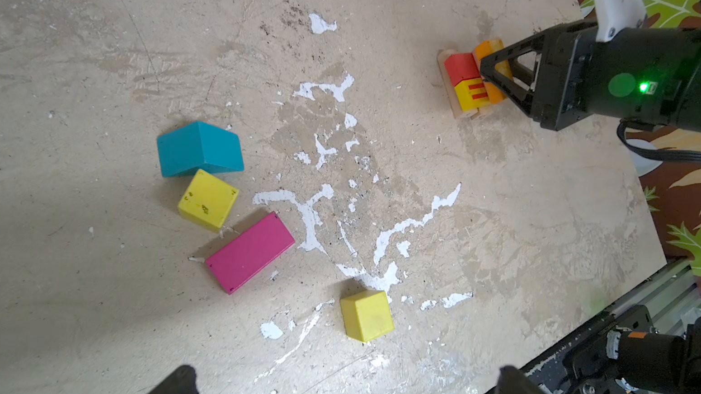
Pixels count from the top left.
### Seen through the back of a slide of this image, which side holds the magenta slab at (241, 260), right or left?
right

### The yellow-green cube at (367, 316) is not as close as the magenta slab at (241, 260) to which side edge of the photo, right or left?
left

